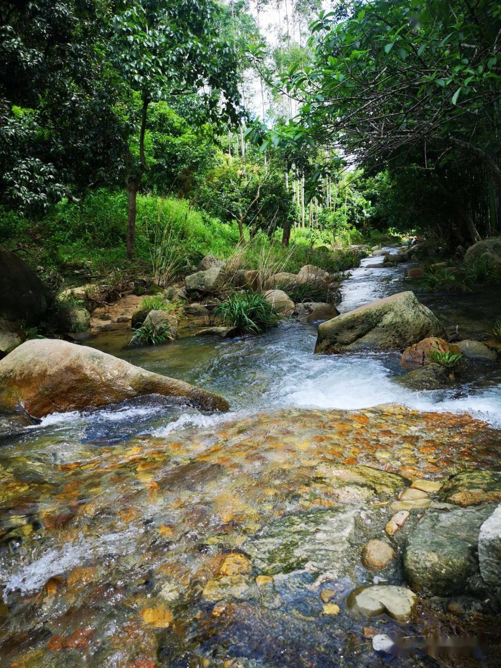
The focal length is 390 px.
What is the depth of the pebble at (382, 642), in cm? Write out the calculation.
Edges: (371, 643), (395, 643)
Actual size ≈ 7.5 cm
Apparent size = 395 − 371 = 24 px
Distance from the camera = focal length × actual size ÷ apparent size = 390 × 7.5 ÷ 24 = 121.9 cm
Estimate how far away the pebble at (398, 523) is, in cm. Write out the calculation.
Edges: (407, 511), (386, 533)
Actual size ≈ 14.2 cm
Apparent size = √((407 − 386)² + (533 − 511)²) = 30 px
Distance from the camera = focal length × actual size ÷ apparent size = 390 × 14.2 ÷ 30 = 184.6 cm
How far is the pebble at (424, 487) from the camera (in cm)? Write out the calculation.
Edges: (411, 483), (440, 489)
Actual size ≈ 15.3 cm
Apparent size = √((440 − 411)² + (489 − 483)²) = 30 px
Distance from the camera = focal length × actual size ÷ apparent size = 390 × 15.3 ÷ 30 = 198.9 cm
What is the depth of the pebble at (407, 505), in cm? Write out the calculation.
Edges: (389, 507), (430, 502)
Actual size ≈ 20.4 cm
Apparent size = √((430 − 389)² + (507 − 502)²) = 41 px
Distance from the camera = focal length × actual size ÷ apparent size = 390 × 20.4 ÷ 41 = 194.0 cm
